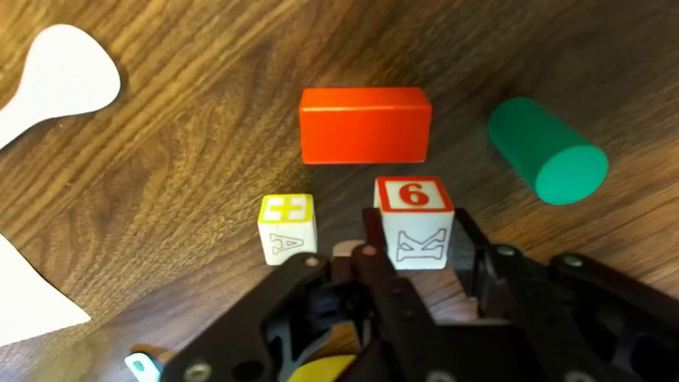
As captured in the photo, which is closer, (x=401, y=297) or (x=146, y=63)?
(x=401, y=297)

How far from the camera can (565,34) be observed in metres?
0.186

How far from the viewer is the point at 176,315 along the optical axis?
0.291 m

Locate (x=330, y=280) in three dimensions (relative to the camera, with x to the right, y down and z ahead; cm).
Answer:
(-0.4, 2.7, 11.8)

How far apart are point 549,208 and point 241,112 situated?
19.4 cm

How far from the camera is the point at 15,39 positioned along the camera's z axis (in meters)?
0.182

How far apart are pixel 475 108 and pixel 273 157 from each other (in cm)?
11.2

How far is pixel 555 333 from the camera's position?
0.083 metres

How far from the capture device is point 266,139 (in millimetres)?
213

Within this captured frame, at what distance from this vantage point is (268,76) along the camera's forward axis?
194 millimetres

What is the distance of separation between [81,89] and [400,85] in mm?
155

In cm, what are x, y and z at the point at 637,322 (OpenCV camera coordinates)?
(7.5, 3.3, 9.8)

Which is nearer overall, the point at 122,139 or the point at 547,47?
the point at 547,47

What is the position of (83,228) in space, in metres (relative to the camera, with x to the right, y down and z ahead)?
(-0.163, 0.022, 0.244)

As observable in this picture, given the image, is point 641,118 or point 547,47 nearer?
point 547,47

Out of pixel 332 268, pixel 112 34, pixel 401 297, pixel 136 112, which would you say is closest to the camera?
pixel 401 297

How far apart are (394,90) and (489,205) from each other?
99mm

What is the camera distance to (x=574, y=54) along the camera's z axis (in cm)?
19.1

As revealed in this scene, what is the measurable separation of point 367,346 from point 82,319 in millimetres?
288

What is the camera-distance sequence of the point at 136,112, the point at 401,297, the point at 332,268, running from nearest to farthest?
the point at 401,297 → the point at 332,268 → the point at 136,112

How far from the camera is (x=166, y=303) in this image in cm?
28.4

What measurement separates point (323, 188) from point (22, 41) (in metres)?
0.162

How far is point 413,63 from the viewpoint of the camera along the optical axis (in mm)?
192
